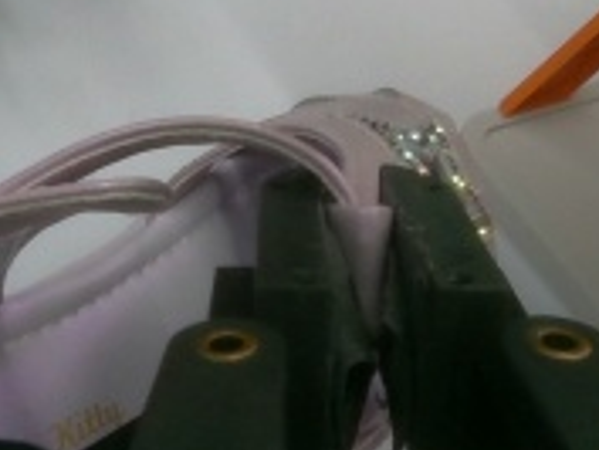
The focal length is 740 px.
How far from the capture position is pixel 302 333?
0.254ft

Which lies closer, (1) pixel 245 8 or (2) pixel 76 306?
(2) pixel 76 306

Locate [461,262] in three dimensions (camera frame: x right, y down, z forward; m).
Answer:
(0.018, 0.004, 0.083)

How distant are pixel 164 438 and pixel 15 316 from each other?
0.114 meters

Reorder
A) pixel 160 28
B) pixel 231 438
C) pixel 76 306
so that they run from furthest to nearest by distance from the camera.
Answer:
pixel 160 28 → pixel 76 306 → pixel 231 438

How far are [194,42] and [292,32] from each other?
48mm

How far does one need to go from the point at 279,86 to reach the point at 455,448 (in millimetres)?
243

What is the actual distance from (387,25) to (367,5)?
0.016 meters

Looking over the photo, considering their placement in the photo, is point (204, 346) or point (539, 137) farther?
point (539, 137)

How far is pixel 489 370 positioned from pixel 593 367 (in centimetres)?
1.0

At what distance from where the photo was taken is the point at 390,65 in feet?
1.098

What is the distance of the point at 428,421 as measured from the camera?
0.080 metres

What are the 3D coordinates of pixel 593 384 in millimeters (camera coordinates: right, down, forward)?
(26, 14, 67)

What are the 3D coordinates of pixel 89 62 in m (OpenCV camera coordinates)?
(-0.084, -0.065, 0.288)

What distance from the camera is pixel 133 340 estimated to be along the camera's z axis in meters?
0.169

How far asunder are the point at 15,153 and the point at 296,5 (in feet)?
0.515

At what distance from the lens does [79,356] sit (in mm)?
164

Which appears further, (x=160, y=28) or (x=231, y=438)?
(x=160, y=28)

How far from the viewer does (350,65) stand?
0.327 meters

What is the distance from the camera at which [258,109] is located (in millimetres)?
296

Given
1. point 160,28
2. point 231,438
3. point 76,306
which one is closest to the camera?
point 231,438

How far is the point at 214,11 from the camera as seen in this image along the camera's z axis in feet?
1.073

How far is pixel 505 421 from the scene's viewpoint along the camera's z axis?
7.1 cm
